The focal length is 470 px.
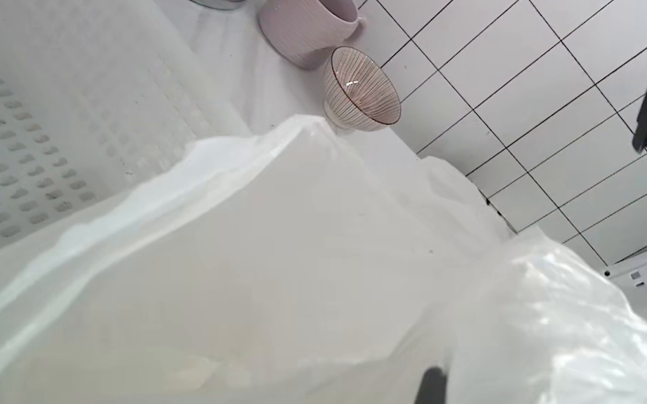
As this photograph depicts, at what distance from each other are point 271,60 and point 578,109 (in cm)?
43.2

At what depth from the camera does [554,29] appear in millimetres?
571

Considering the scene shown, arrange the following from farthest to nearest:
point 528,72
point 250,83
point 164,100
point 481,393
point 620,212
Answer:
point 620,212
point 528,72
point 250,83
point 164,100
point 481,393

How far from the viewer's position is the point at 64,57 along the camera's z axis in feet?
1.254

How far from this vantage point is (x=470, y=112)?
68.2 cm

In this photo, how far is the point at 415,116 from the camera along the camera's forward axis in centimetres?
72.0

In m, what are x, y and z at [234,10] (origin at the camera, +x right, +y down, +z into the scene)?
(-0.106, -0.220, 0.588)

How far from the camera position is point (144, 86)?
14.49 inches

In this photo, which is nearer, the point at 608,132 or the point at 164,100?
the point at 164,100

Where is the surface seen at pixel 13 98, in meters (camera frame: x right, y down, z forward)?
(-0.208, -0.072, 0.378)

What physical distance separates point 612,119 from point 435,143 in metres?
0.268

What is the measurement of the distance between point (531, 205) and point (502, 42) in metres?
0.265

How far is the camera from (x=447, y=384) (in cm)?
8.8

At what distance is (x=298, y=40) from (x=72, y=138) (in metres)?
0.277

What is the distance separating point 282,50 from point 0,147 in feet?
1.029

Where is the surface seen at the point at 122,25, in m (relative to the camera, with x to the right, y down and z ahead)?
(-0.138, -0.119, 0.361)

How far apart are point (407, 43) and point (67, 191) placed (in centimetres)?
45.8

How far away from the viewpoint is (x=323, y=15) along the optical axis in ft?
1.809

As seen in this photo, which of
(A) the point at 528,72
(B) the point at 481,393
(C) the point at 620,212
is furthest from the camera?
(C) the point at 620,212

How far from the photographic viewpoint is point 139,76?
1.203ft

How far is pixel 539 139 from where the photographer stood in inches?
26.16

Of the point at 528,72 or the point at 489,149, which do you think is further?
the point at 489,149

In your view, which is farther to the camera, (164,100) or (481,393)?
(164,100)
